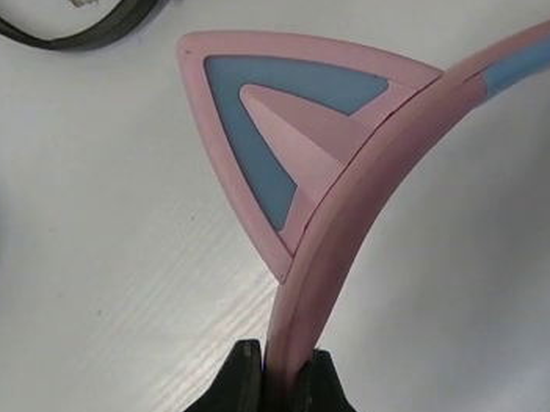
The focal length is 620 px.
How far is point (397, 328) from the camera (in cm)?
34.1
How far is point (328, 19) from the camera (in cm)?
32.9
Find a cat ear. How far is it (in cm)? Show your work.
Location: (285, 105)
Endpoints: (182, 39), (345, 164)
Size in pixels = sqrt((345 - 182)^2 + (164 - 39)^2) = 205 px
Real size: about 4.0 cm
Distance = focal length * real size / size in pixels = 620 * 4.0 / 205 = 12.1 cm
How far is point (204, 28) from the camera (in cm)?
33.6
